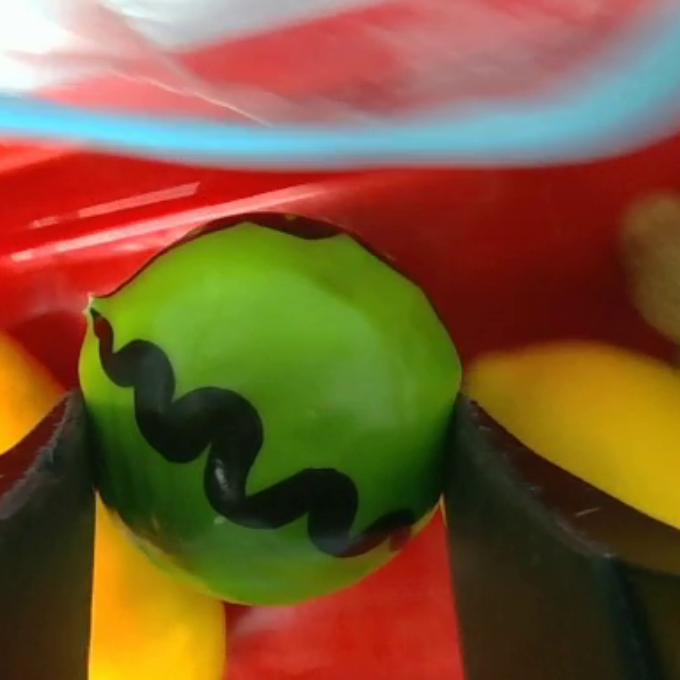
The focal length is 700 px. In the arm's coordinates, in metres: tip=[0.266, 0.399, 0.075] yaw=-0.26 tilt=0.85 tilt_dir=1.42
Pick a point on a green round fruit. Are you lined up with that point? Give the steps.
Green round fruit: pixel (270, 407)
Spot straight below the gripper: (276, 400)
Error right in the picture ≈ 0.005 m
Error up in the picture ≈ 0.005 m
Picture right, in the arm's axes = (cos(yaw), sin(yaw)) = (cos(-0.26), sin(-0.26)) = (0.966, -0.257)
Picture up, in the arm's axes = (-sin(yaw), cos(yaw)) = (0.257, 0.966)
Move = error right × picture right + error up × picture up = 0.005 × (0.966, -0.257) + 0.005 × (0.257, 0.966) = (0.006, 0.004) m
Goal = tip + move = (0.266, 0.399) + (0.006, 0.004) = (0.272, 0.403) m
Length of the move = √(0.006² + 0.004²) = 0.007 m
Lined up (within 0.02 m)? 0.007 < 0.02, so yes
